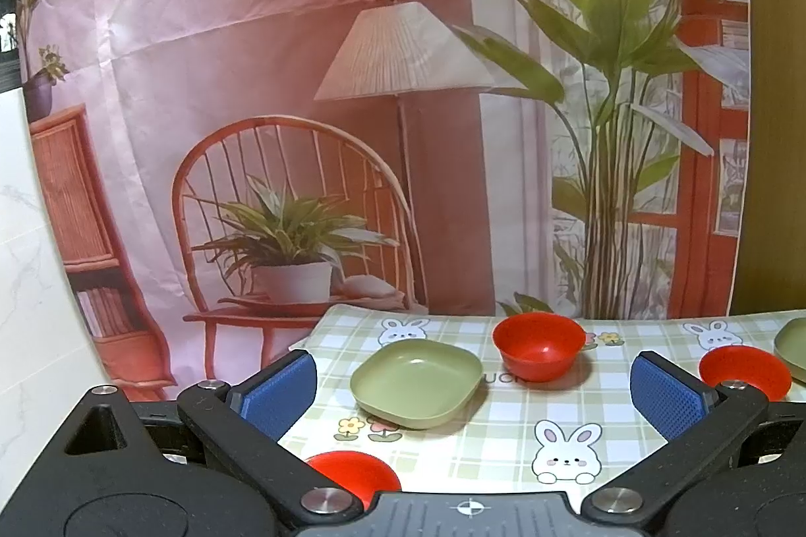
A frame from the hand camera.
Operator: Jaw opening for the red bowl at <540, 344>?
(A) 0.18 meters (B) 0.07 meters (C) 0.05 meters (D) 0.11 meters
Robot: (D) 0.11 meters
